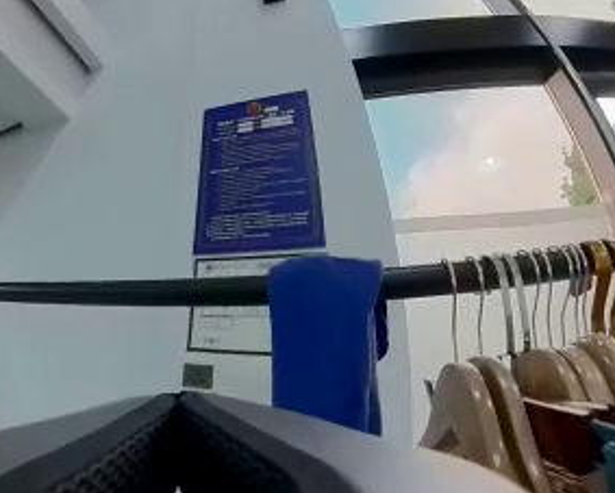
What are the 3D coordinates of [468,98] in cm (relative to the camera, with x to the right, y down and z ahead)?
(67.6, -57.3, 129.9)

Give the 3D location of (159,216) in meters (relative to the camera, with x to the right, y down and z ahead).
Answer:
(-0.370, -0.079, 0.774)

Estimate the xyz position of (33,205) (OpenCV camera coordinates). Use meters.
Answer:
(-0.907, -0.143, 0.842)

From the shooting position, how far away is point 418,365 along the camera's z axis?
834 millimetres

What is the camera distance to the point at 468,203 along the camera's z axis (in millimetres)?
1136

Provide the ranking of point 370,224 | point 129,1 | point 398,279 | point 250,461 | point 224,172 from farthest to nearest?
1. point 129,1
2. point 224,172
3. point 370,224
4. point 398,279
5. point 250,461

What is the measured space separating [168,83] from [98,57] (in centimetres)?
44.1

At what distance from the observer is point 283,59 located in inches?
36.62

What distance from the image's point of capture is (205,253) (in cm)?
72.1

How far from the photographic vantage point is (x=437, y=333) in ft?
2.83

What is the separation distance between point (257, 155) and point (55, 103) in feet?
2.75

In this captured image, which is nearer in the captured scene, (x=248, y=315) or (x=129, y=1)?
(x=248, y=315)

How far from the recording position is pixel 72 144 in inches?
36.28

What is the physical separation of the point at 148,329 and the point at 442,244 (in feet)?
2.85

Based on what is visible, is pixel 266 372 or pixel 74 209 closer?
pixel 266 372

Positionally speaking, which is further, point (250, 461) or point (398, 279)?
point (398, 279)

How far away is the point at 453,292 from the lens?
9.38 inches

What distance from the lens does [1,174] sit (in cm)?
92.0

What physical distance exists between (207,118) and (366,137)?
43.6 centimetres

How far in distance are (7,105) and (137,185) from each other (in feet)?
2.44

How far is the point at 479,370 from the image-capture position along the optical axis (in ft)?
0.69

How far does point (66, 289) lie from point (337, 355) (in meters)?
0.26

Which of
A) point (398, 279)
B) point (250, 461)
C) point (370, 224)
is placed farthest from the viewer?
point (370, 224)
